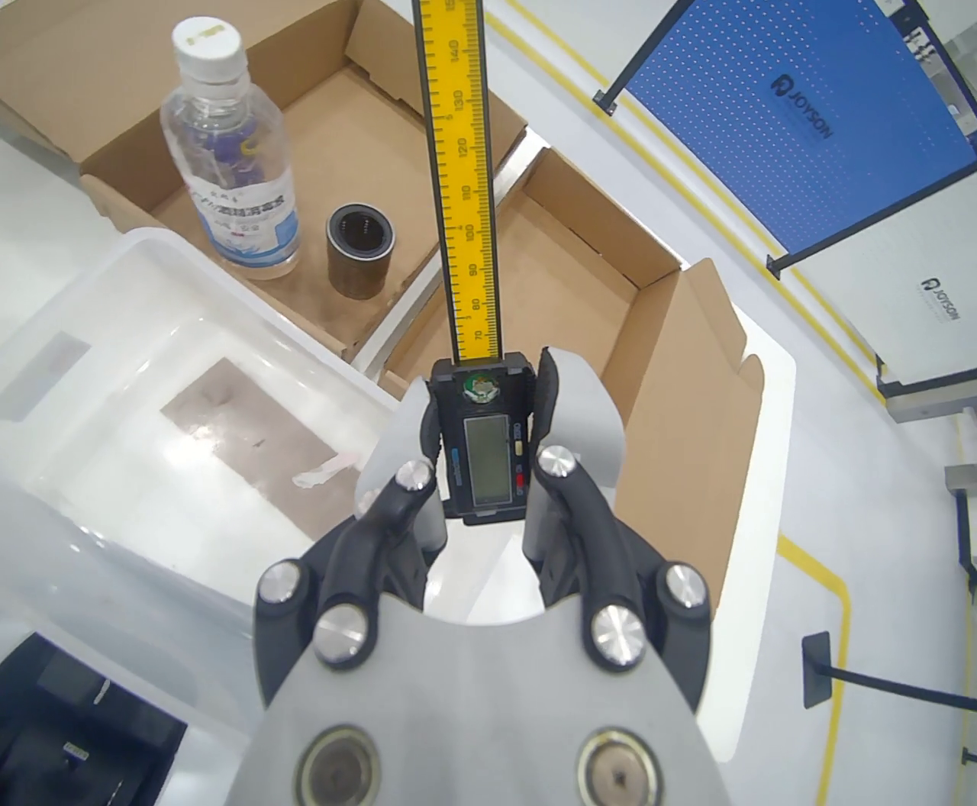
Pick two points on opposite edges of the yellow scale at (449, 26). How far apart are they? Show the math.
Actual span: about 1.6 cm
Edge pixels: (433, 182), (491, 177)
Span in the image = sqrt((491 - 433)^2 + (182 - 177)^2) = 58 px
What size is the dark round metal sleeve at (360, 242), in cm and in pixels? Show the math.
Actual span: about 7.8 cm
Edge pixels: (359, 203), (363, 299)
Span in the image = sqrt((363 - 359)^2 + (299 - 203)^2) = 96 px
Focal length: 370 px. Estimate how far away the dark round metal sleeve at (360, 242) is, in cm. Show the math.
Distance from the camera = focal length * actual span / span in the image = 370 * 7.8 / 96 = 30.1 cm
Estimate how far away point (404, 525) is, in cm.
7.9
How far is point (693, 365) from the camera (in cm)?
42.8
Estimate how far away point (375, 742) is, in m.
0.046
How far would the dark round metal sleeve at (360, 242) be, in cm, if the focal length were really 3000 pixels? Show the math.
Distance from the camera = focal length * actual span / span in the image = 3000 * 7.8 / 96 = 243.8 cm
